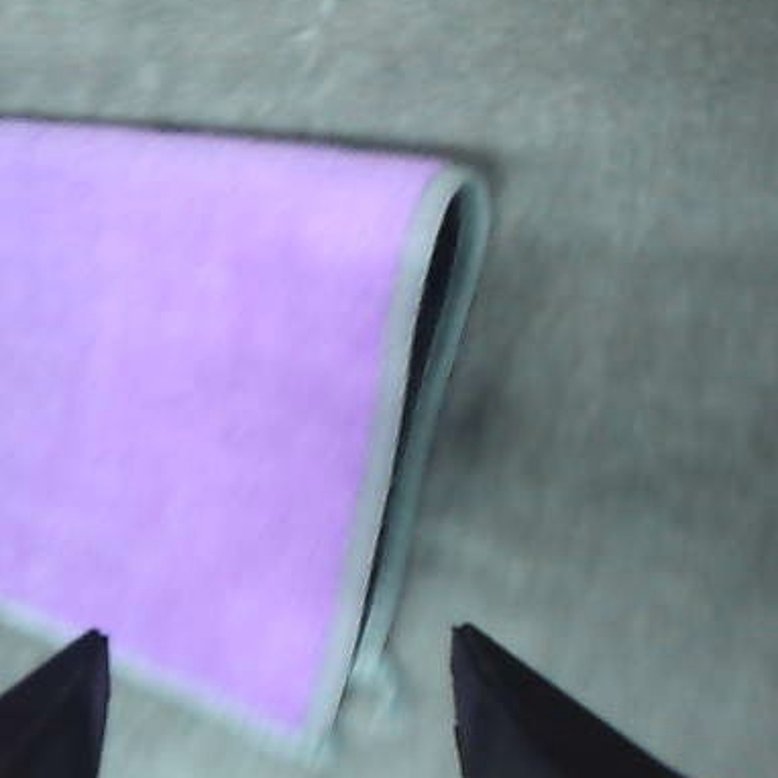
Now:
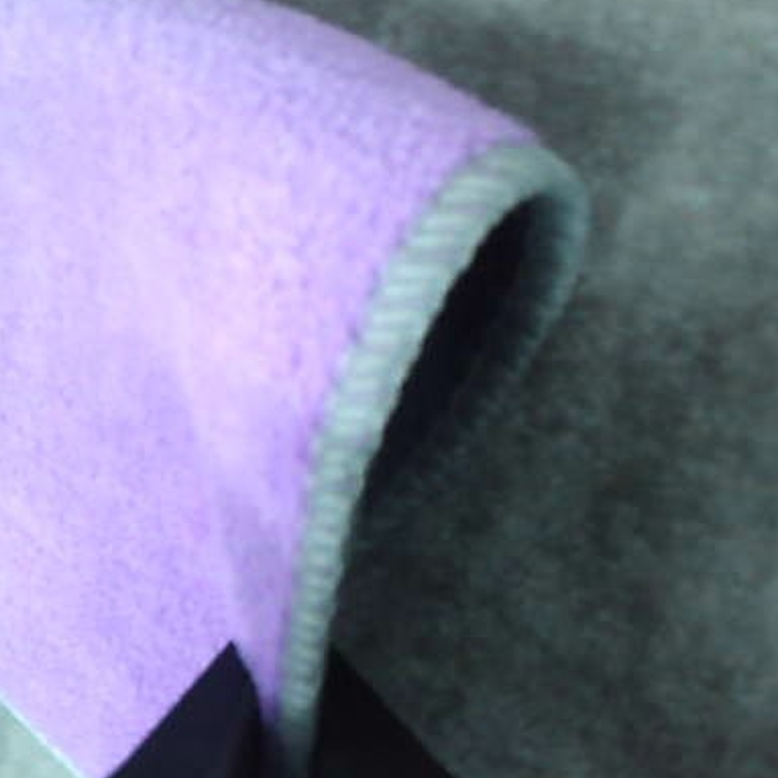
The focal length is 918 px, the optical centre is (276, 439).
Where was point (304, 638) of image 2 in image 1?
moved
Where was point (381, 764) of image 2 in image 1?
on the gripper
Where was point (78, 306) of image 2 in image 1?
[150, 338]
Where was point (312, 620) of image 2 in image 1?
moved
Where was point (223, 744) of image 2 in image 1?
on the gripper
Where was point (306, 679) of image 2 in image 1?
moved
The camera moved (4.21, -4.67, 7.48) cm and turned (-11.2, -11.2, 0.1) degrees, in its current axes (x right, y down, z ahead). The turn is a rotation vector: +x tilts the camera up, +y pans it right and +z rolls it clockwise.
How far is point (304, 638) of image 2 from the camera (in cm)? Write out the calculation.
In image 1: it moved, so can't triangulate
Depth ≈ 9.2 cm
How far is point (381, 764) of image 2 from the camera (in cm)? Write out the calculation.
In image 1: it moves with the camera, so can't triangulate
Depth ≈ 8.7 cm
